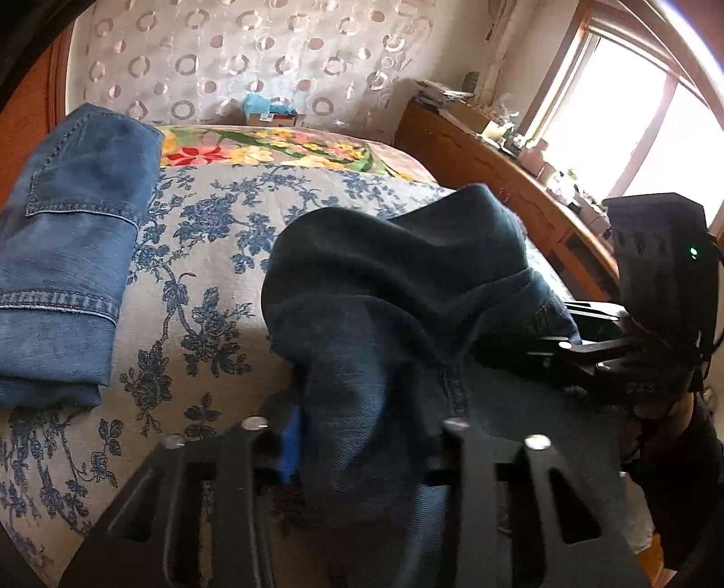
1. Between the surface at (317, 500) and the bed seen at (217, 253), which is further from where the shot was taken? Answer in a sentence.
Of the bed seen at (217, 253) and the surface at (317, 500), the more remote from the camera is the bed seen at (217, 253).
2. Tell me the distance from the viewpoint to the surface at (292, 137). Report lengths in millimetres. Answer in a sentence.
From where the picture was taken, the surface at (292, 137) is about 1007 millimetres away.
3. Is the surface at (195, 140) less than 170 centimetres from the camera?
Yep.
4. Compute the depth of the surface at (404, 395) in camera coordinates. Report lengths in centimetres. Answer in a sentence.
Relative to the camera, the surface at (404, 395) sits at a depth of 10.0 centimetres.
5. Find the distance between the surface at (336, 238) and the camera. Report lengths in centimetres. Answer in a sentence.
The camera is separated from the surface at (336, 238) by 12.8 centimetres.
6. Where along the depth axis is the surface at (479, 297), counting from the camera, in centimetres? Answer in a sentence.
The surface at (479, 297) appears at a camera distance of 12.5 centimetres.
